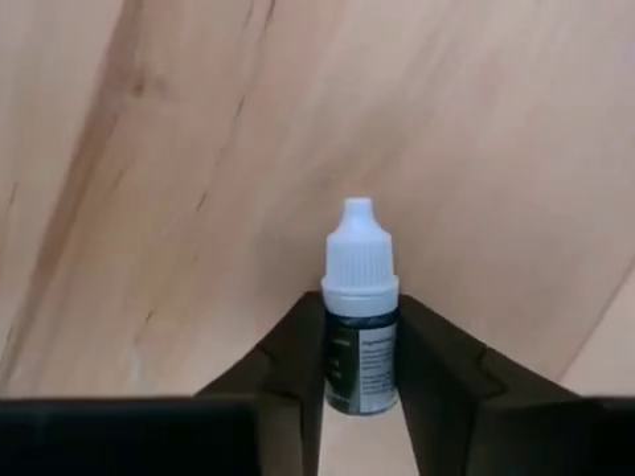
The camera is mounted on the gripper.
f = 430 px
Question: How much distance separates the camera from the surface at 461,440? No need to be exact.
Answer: 6 cm

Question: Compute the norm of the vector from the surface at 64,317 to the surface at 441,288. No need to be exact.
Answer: 10 cm

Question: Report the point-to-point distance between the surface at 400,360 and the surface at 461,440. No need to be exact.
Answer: 3 cm

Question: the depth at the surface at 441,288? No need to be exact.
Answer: 11 cm

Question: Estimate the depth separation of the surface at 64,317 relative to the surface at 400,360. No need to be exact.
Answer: 2 cm

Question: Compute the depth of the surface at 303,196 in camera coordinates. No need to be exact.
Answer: 11 cm

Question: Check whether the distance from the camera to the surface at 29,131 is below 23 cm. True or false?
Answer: true

